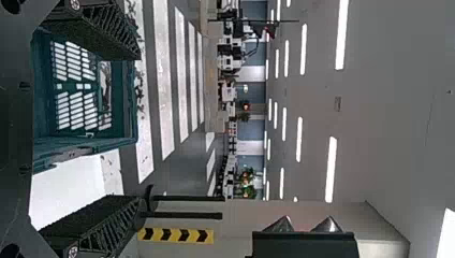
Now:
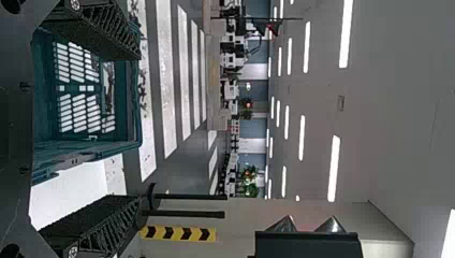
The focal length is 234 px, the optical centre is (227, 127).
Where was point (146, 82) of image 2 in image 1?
[143, 83]
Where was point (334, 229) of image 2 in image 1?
[331, 229]
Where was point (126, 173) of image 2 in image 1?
[123, 174]
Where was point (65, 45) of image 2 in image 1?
[63, 44]
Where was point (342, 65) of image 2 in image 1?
[339, 66]
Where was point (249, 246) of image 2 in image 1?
[246, 247]
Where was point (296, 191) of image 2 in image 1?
[294, 193]
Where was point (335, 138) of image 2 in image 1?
[332, 139]
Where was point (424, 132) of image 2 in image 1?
[419, 132]
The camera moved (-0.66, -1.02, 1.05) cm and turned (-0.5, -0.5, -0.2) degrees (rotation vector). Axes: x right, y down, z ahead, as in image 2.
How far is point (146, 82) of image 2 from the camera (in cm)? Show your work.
Match in image 1: (143, 83)
Lens distortion: small
Without the rotation = (143, 83) rotated by (0.5, 0.5, 0.2) degrees = (145, 81)
Parallax in x = 145 − 146 = -1 px, too small to triangulate
Estimated depth ≈ 255.4 cm
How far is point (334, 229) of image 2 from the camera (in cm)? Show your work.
Match in image 1: (331, 229)
Lens distortion: small
Without the rotation = (331, 229) rotated by (0.5, 0.5, 0.2) degrees = (333, 227)
Parallax in y = 227 − 229 = -2 px, too small to triangulate
Estimated depth ≈ 174.5 cm
